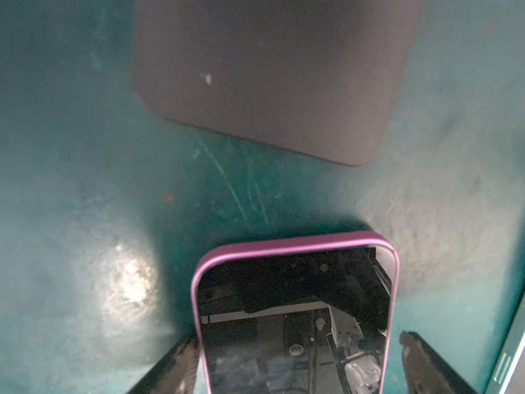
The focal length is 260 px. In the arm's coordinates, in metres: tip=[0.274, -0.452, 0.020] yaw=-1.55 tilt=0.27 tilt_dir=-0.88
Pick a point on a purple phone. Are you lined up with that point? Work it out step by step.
Purple phone: pixel (293, 302)
Where the gripper would land: (295, 348)
Gap right in the picture ≈ -0.001 m
Gap up in the picture ≈ 0.019 m
Picture right, in the arm's axes = (cos(yaw), sin(yaw)) = (cos(-1.55), sin(-1.55)) = (0.021, -1.000)
Picture up, in the arm's axes = (-sin(yaw), cos(yaw)) = (1.000, 0.021)
Move = gap right * picture right + gap up * picture up = -0.001 * (0.021, -1.000) + 0.019 * (1.000, 0.021) = (0.019, 0.001) m
Target = tip + move = (0.274, -0.452) + (0.019, 0.001) = (0.293, -0.451) m
Distance to move = sqrt(0.019^2 + 0.001^2) = 0.019 m
Lined up (within 0.02 m)? 0.019 < 0.02, so yes
